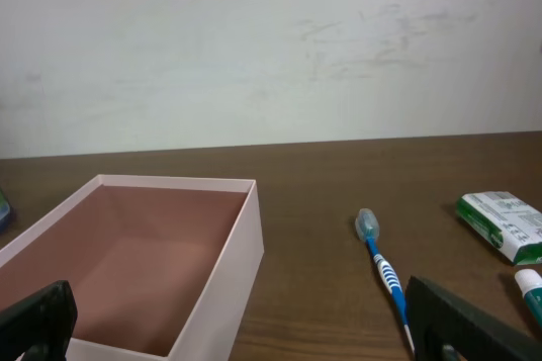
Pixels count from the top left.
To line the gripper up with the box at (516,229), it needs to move 26.6cm to the right.
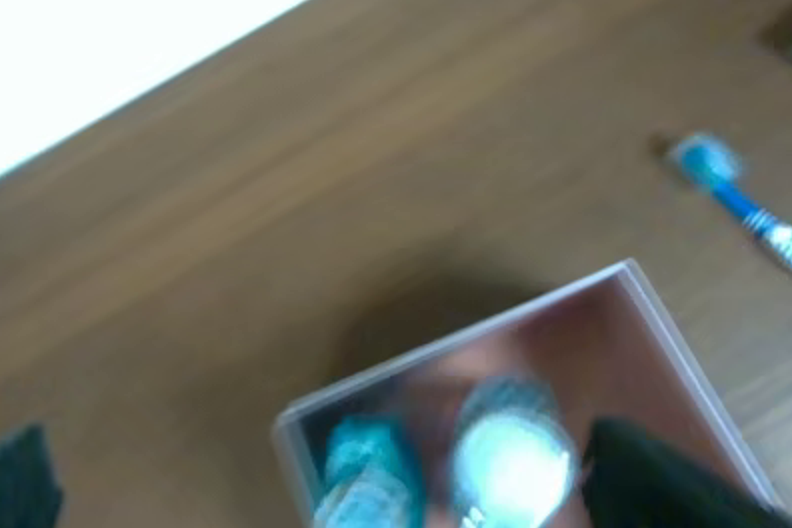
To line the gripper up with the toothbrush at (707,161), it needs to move 23.8cm to the right.
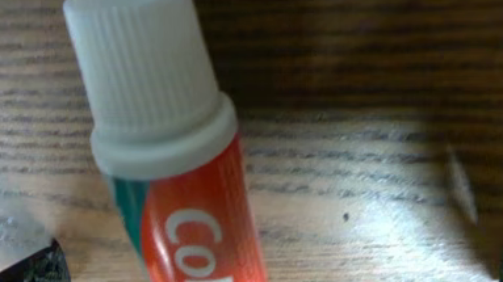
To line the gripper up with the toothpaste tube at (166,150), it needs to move 1.4cm to the left.
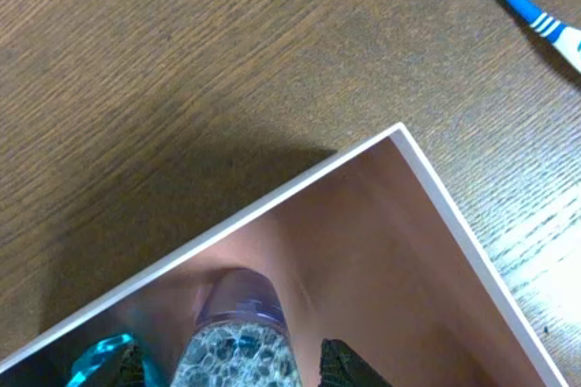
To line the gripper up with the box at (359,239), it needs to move 6.4cm to the right.
